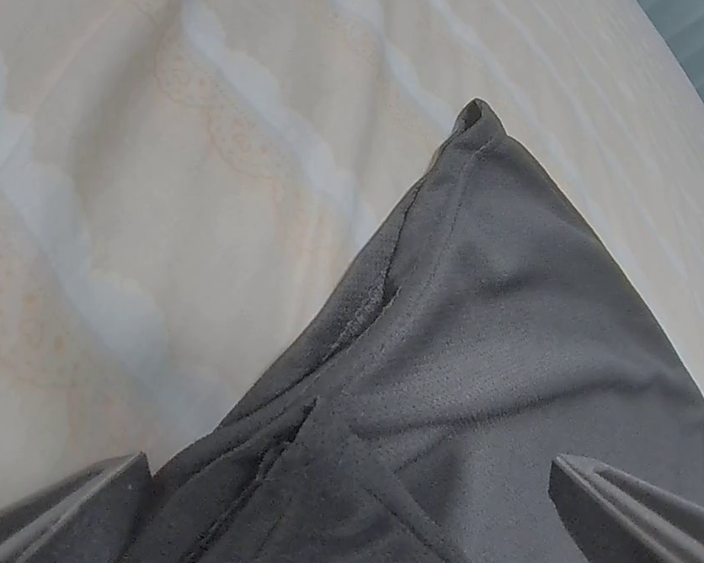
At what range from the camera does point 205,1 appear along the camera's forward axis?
128 millimetres

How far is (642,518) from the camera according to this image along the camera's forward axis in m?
0.064

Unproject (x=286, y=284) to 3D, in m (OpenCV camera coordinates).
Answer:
(-0.018, 0.001, 0.118)

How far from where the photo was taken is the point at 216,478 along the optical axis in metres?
0.091

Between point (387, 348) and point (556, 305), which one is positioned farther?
point (556, 305)

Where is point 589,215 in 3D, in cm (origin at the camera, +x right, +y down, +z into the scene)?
(13.6, -3.6, 23.2)

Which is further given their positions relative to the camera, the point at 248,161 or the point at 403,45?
the point at 403,45

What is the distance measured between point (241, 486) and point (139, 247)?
0.061 metres

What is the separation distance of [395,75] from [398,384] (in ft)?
0.416

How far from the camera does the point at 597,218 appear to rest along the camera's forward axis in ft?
0.779

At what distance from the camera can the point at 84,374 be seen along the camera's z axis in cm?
8.5

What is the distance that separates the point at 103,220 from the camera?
0.312 ft

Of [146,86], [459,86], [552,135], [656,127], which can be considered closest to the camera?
[146,86]

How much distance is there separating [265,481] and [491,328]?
0.088 m

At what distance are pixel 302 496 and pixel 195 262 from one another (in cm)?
6.3

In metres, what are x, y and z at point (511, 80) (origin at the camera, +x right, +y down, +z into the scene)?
(0.093, -0.116, 0.231)

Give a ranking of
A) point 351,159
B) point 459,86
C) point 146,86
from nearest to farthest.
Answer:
point 146,86 < point 351,159 < point 459,86

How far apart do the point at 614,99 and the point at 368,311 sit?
0.362 metres

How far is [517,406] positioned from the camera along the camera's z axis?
142 millimetres

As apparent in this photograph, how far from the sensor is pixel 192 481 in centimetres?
8.9

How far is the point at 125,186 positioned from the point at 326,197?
0.195 ft

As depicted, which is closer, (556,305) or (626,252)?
(556,305)

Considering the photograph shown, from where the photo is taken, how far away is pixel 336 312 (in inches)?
4.74
